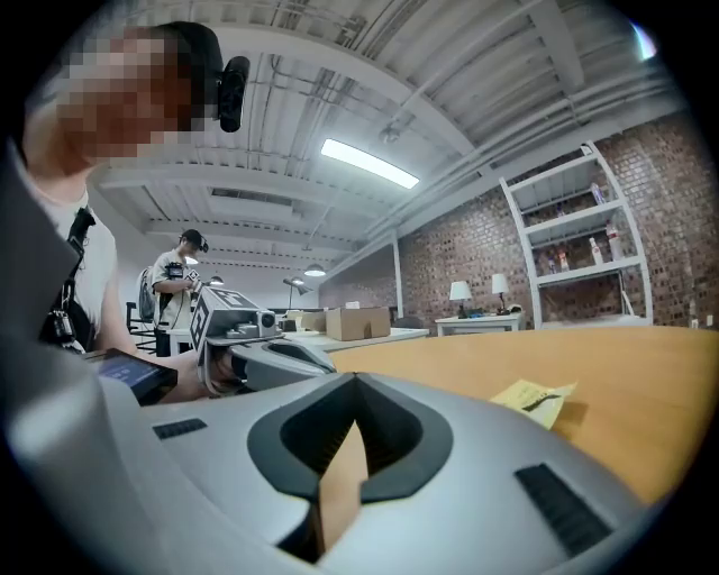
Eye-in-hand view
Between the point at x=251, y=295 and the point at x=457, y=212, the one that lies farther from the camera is the point at x=251, y=295.
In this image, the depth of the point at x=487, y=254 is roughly 1.76 m.
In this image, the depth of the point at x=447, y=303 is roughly 2.27 m.
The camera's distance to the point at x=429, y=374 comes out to 0.29 m.
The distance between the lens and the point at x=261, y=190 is 2.00 m.
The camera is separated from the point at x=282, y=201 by 2.64 m.
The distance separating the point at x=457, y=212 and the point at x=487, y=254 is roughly 0.76 m.
